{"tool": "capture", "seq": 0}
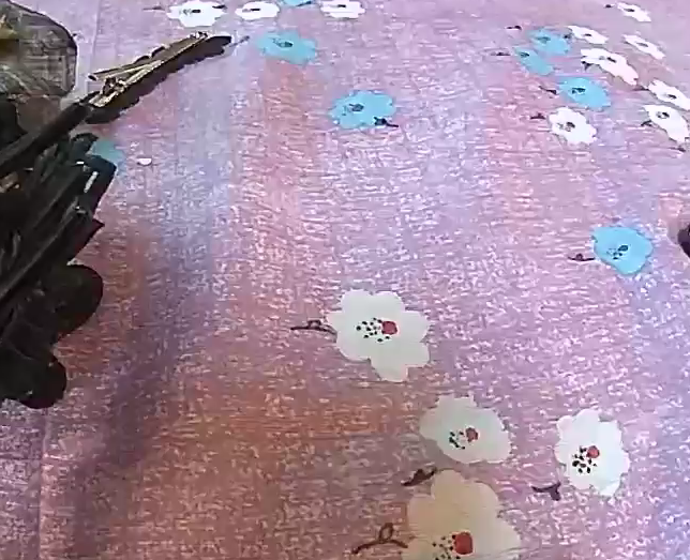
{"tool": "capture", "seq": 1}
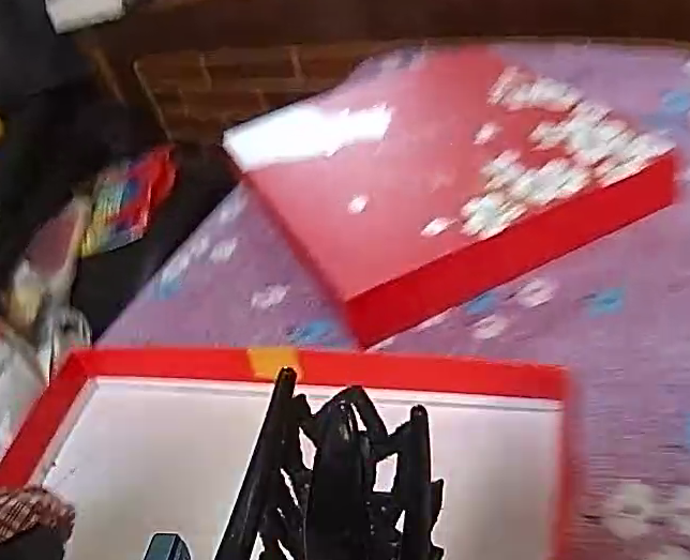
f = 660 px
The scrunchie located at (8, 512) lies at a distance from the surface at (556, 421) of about 9 inches.
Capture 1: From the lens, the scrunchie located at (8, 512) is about 7 inches away.
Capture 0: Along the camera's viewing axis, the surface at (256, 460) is 5 inches out.
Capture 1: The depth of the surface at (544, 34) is 27 inches.
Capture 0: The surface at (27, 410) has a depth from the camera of 5 inches.
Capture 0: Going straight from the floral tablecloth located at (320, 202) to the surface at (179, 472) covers 3 inches.
